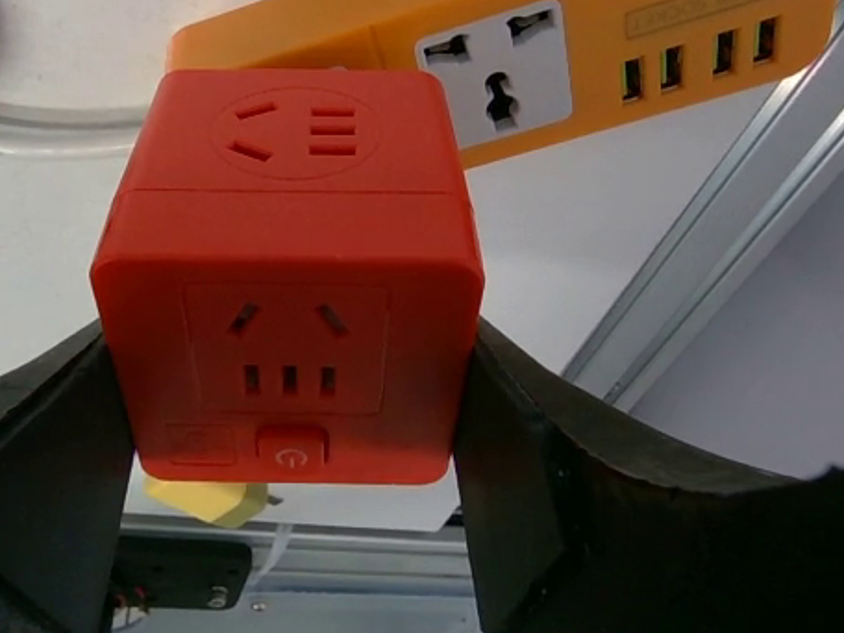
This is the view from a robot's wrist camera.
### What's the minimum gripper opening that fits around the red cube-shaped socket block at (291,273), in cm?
5.8

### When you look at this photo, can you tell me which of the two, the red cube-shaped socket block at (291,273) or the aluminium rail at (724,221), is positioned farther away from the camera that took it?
aluminium rail

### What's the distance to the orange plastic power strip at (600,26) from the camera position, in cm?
16.4

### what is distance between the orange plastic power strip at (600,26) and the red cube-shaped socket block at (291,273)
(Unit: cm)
10.3

